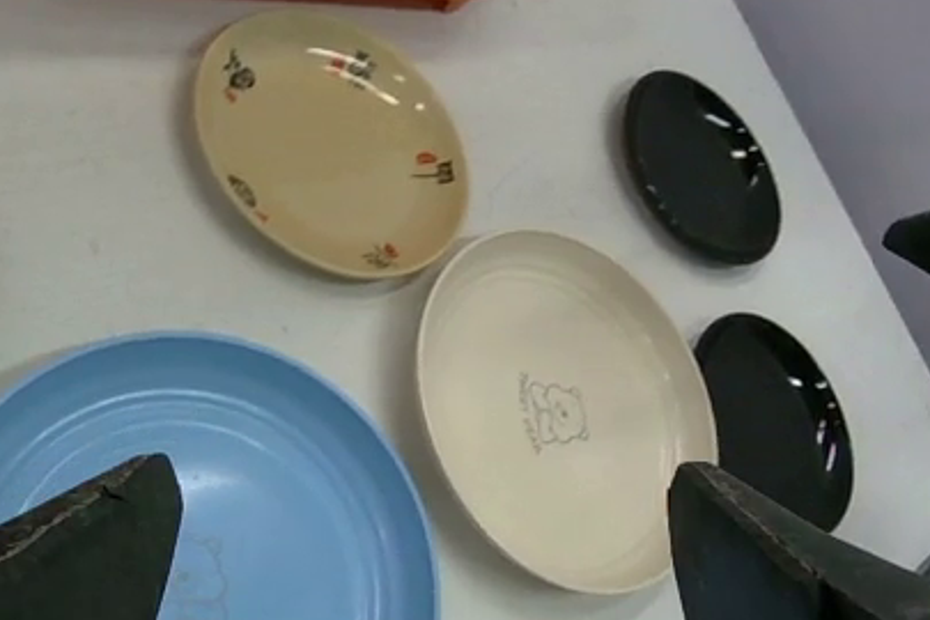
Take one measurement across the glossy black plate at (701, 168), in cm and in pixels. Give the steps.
Actual size: about 15.0 cm
Opposite edges: (627, 96), (773, 243)
Size in pixels = sqrt((773 - 627)^2 + (243 - 96)^2) = 207 px
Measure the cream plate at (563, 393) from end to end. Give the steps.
Actual size: about 20.1 cm
Opposite edges: (481, 239), (653, 582)
Size in pixels = sqrt((653 - 481)^2 + (582 - 239)^2) = 384 px
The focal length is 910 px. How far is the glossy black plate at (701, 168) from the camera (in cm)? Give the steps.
Depth = focal length * actual size / size in pixels = 910 * 15.0 / 207 = 65.9 cm
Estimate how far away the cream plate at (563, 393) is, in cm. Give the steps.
Depth = focal length * actual size / size in pixels = 910 * 20.1 / 384 = 47.6 cm
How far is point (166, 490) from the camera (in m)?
0.148
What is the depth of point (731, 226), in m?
0.633
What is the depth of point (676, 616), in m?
0.489
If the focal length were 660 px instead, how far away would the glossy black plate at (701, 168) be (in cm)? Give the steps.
Depth = focal length * actual size / size in pixels = 660 * 15.0 / 207 = 47.8 cm
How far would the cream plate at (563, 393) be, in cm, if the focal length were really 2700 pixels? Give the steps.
Depth = focal length * actual size / size in pixels = 2700 * 20.1 / 384 = 141.3 cm
